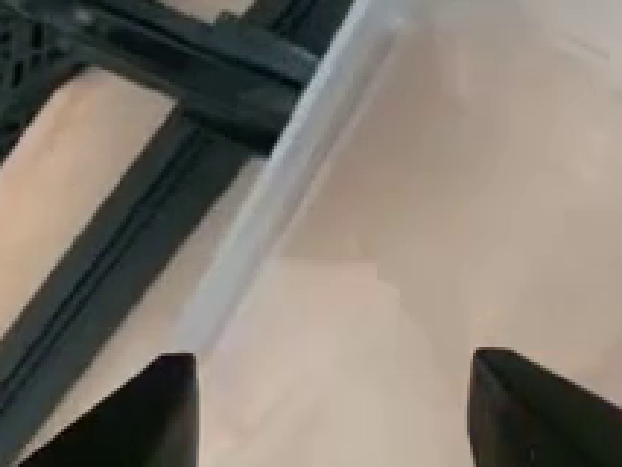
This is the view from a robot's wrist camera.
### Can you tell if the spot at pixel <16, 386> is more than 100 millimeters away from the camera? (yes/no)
yes

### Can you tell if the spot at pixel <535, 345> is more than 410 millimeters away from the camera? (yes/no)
no

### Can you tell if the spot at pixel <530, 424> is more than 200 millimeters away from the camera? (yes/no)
no

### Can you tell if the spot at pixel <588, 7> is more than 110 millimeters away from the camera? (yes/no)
yes

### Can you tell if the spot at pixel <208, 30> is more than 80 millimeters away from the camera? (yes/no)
yes

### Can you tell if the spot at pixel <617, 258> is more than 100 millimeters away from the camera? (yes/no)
yes

